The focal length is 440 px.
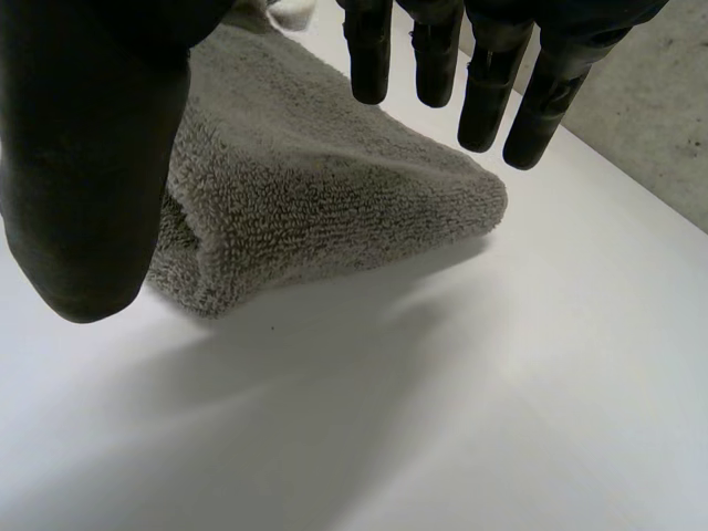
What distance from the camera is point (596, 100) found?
2.062 feet

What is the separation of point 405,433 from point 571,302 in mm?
174

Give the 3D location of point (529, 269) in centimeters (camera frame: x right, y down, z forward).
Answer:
(12.1, 0.5, 29.3)

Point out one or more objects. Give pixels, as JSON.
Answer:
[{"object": "towel", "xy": [310, 199]}]

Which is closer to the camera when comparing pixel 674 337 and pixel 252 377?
pixel 252 377

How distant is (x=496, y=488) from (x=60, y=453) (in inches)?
5.85

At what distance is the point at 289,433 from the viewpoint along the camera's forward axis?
15.1 cm

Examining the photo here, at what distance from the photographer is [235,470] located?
0.447 ft

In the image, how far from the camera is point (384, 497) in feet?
0.483

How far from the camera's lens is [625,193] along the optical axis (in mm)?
540

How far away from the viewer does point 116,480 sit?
4.87 inches

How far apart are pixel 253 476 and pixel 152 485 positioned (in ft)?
0.097

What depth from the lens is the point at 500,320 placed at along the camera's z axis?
0.787 feet

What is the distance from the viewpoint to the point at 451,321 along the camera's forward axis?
223mm

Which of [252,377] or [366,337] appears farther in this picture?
[366,337]

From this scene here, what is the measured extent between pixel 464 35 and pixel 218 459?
795 mm

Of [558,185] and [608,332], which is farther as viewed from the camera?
[558,185]

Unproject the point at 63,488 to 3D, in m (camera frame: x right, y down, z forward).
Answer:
(-0.079, 0.062, 0.118)
